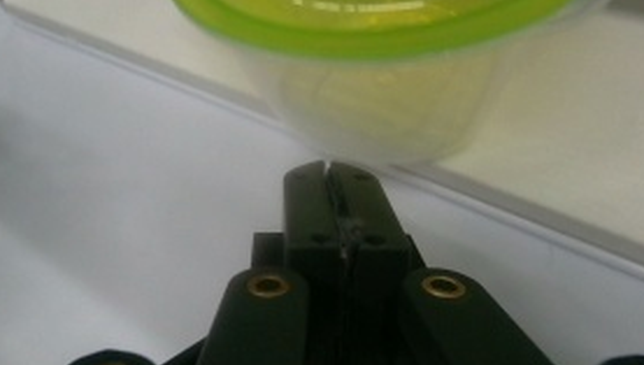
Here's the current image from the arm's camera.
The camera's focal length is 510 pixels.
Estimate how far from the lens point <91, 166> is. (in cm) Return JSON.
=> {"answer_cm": 19.1}
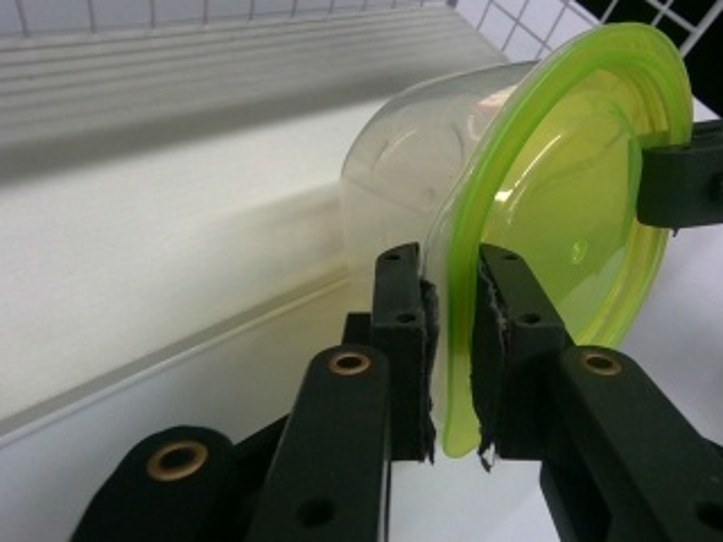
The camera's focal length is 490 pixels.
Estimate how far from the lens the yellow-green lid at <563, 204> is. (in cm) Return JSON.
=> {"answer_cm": 13.2}
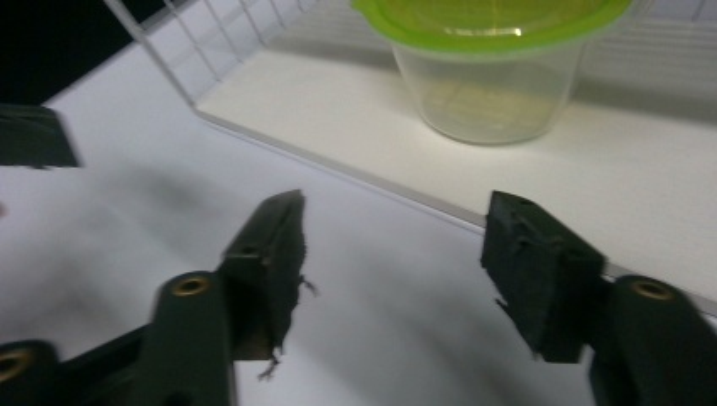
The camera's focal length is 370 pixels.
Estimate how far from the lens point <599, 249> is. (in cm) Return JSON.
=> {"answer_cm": 13.5}
